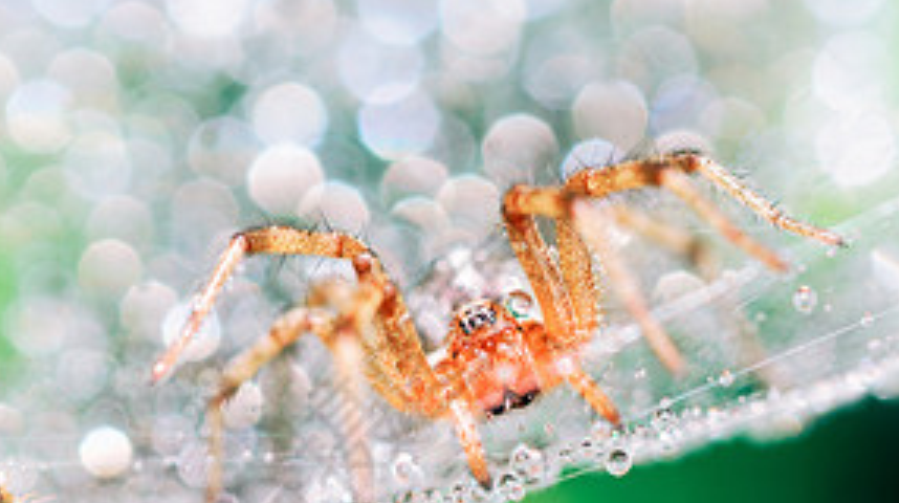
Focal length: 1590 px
Tell me the distance from the viewpoint to the spider at pixel [485, 331].
Answer:
5.3cm
